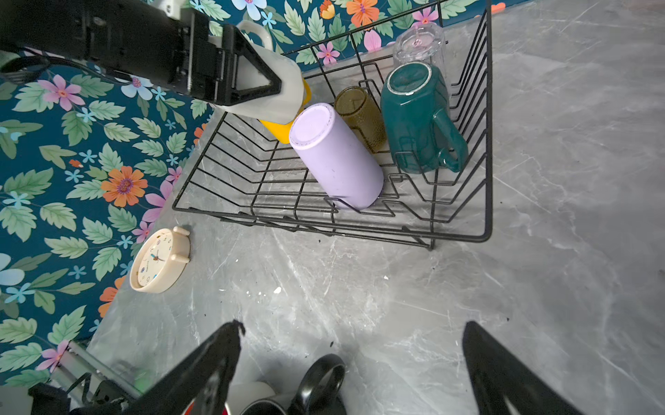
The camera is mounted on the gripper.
**Question:** Determine whether the point at (344,115) or the point at (564,16) is closer to the camera.
Options: the point at (564,16) | the point at (344,115)
**Answer:** the point at (344,115)

**Question:** Which is nearest the camera out of the point at (358,268) and the point at (404,373)?
Options: the point at (358,268) | the point at (404,373)
**Answer:** the point at (404,373)

**Question:** Work out how far the point at (408,18) is from the camera's viewpoint.
Options: 23.9cm | 50.6cm
**Answer:** 50.6cm

**Question:** From this vantage point, how far off is the point at (401,207)?
Options: 34.2cm | 23.5cm | 16.1cm
**Answer:** 34.2cm

**Question:** How far is the point at (351,343) from where the picture was taken?
Options: 29.1cm | 6.1cm | 13.4cm
**Answer:** 29.1cm

